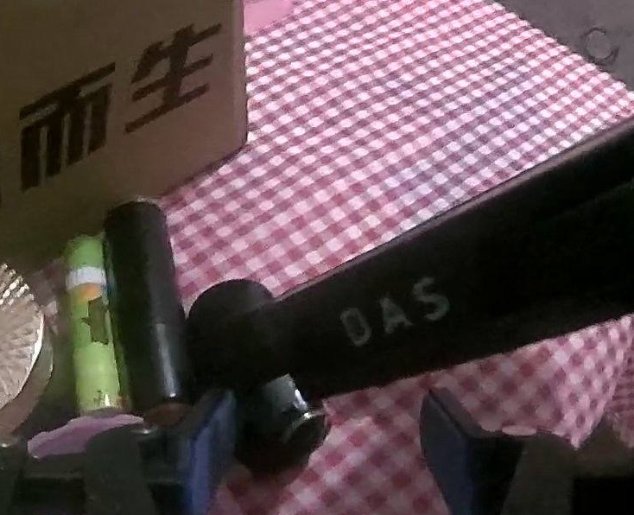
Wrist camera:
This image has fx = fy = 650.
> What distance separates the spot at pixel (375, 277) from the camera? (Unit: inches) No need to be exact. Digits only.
4
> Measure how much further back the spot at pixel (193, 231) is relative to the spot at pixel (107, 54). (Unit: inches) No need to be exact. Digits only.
2
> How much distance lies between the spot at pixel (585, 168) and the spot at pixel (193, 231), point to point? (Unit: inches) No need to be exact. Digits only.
7
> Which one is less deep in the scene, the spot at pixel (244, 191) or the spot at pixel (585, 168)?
spot at pixel (585, 168)
